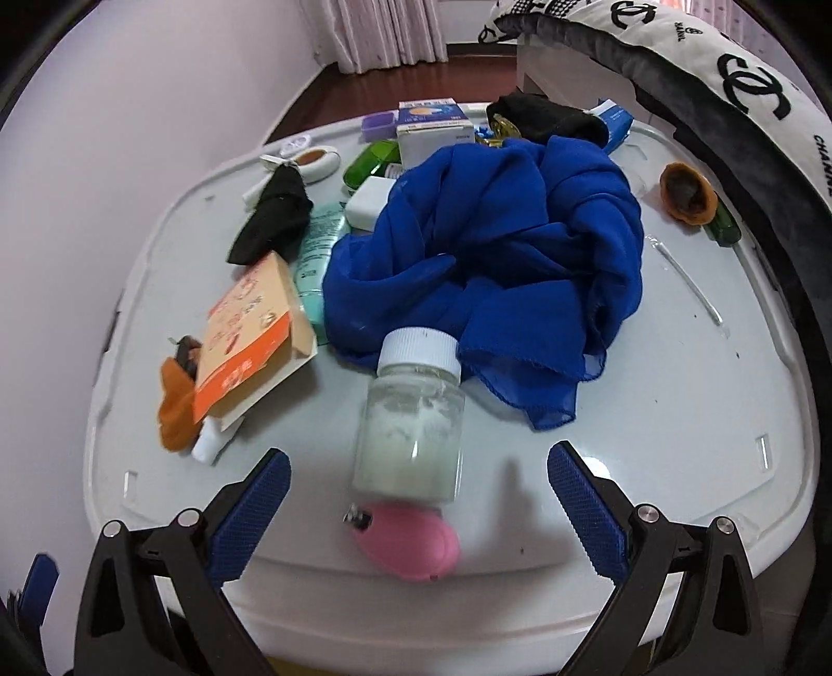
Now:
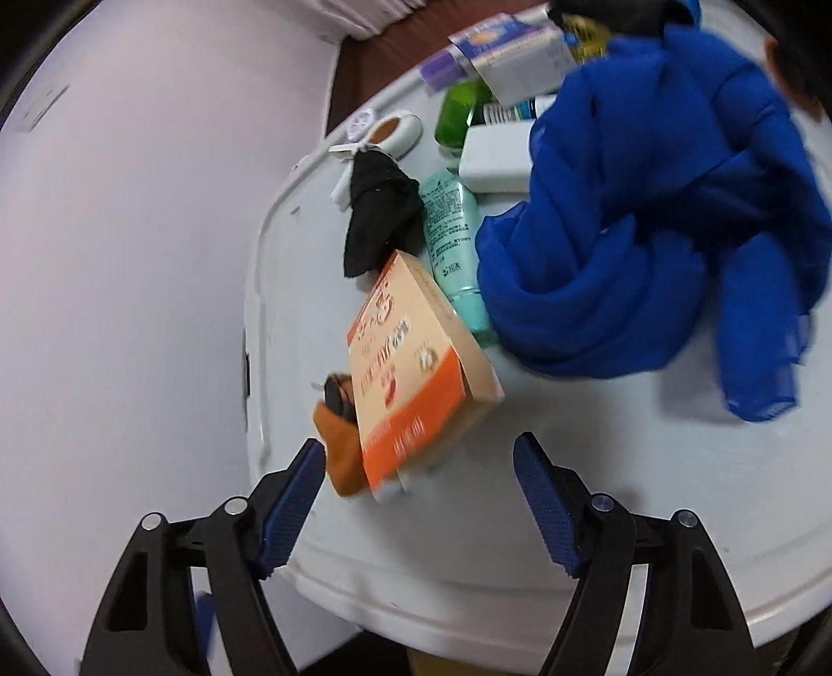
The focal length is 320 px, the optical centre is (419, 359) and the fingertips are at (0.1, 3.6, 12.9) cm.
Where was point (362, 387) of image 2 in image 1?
[209, 345]
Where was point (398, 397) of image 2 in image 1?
[237, 346]
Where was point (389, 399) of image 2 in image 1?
[229, 349]
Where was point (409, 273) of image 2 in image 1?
[276, 265]
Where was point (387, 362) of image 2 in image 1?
[236, 324]
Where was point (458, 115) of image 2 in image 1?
[369, 165]
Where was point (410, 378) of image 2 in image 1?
[250, 333]
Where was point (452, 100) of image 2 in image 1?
[370, 152]
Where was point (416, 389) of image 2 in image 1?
[252, 339]
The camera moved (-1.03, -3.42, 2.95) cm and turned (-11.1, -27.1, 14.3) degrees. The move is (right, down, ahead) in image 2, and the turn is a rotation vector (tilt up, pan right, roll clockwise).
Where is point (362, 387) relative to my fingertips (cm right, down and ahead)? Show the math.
Same point in image 1: (209, 345)
Lens distortion: too large to triangulate
Depth ≈ 14.8 cm
Right of the camera = (x - centre x) · depth / focal length = (362 - 419) · 14.8 / 320 = -2.6 cm
Down from the camera = (y - centre y) · depth / focal length = (387 - 359) · 14.8 / 320 = 1.3 cm
Offset = (right, down, depth) - fingertips = (-2.6, 1.3, 14.8) - (0.1, 3.6, 12.9) = (-2.7, -2.3, 1.9) cm
Between the fingers? no
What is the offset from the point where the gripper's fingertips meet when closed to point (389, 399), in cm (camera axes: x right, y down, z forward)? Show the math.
Same point in image 1: (229, 349)
Lens distortion: too large to triangulate
Depth ≈ 12.6 cm
Right of the camera = (x - centre x) · depth / focal length = (389 - 419) · 12.6 / 320 = -1.2 cm
Down from the camera = (y - centre y) · depth / focal length = (399 - 359) · 12.6 / 320 = 1.6 cm
Offset = (right, down, depth) - fingertips = (-1.2, 1.6, 12.6) - (0.1, 3.6, 12.9) = (-1.3, -2.0, -0.3) cm
Between the fingers? no
